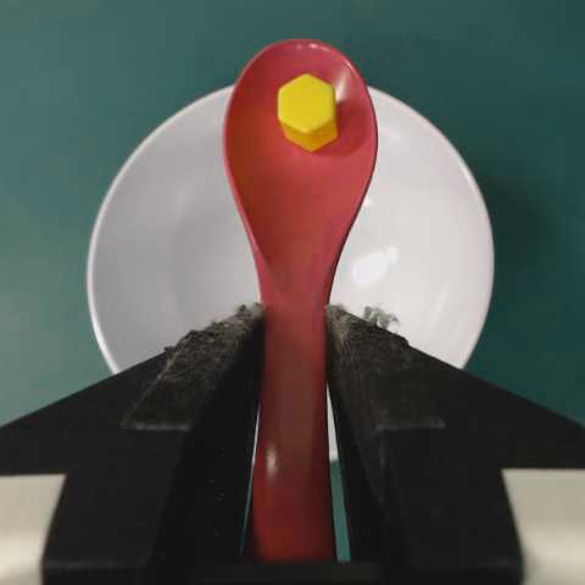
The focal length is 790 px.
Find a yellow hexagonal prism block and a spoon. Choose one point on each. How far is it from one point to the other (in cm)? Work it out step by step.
Yellow hexagonal prism block: at (308, 112), depth ≈ 17.5 cm
Spoon: at (301, 182), depth ≈ 17.6 cm
Difference in the image plane ≈ 1.5 cm
Depth difference = 17.6 − 17.5 = 0.1 cm
Total distance = √(difference in the image plane² + depth difference²) = √(1.5² + 0.1²) = 1.5 cm
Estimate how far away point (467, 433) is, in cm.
8.7
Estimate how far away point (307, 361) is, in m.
0.146
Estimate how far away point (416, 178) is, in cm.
32.4
